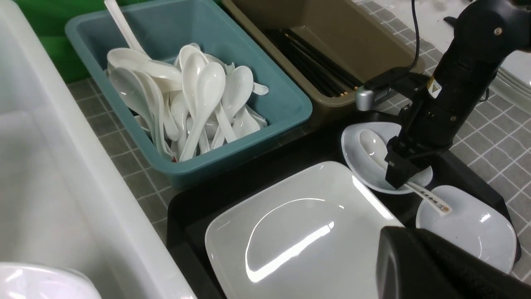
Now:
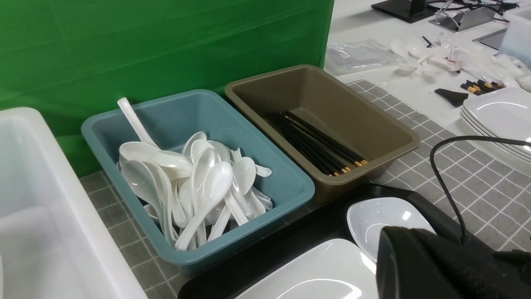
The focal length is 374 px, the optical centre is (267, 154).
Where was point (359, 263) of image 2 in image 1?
[350, 186]
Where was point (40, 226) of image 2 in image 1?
[26, 131]
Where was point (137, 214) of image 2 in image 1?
[128, 125]
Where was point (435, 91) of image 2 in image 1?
[444, 19]
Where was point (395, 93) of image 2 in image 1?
[403, 17]
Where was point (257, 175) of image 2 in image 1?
[253, 92]
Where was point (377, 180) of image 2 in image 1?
[376, 107]
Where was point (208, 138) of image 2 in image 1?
[202, 50]
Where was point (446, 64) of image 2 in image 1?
out of view
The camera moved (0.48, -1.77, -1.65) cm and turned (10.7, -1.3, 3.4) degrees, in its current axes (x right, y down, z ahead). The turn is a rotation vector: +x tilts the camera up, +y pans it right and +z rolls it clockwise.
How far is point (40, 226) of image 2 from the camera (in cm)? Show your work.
In image 1: (26, 131)
Lens distortion: small
Without the rotation = (26, 131) rotated by (-10.7, 1.3, -3.4) degrees = (37, 215)
Shift in y = 215 − 226 = -11 px
Pixels from centre = 215 − 154 = 61 px
Depth = (focal length × move down − pixels from centre × move ahead) / shift = (374 × (-1.77) − 61 × (-1.65)) / (-11) = (-661.98 − (-100.65)) / (-11) = -561.33 / (-11) = 51.0 cm
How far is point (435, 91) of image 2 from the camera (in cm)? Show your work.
In image 1: (444, 19)
Lens distortion: small
Without the rotation = (444, 19) rotated by (-10.7, 1.3, -3.4) degrees = (439, 83)
Shift in y = 83 − 91 = -8 px, too small to triangulate
Estimated depth ≈ 94.3 cm
